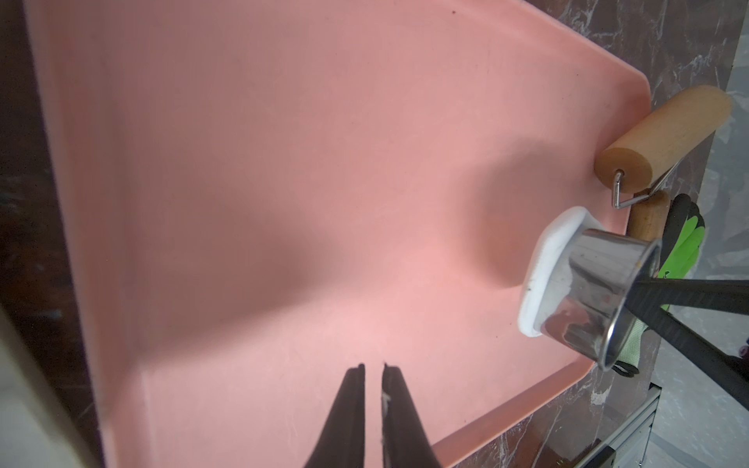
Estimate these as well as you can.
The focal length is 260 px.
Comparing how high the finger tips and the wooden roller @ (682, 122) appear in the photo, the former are lower.
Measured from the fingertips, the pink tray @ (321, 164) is 0.083 m away.
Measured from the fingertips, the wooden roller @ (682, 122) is 0.290 m away.
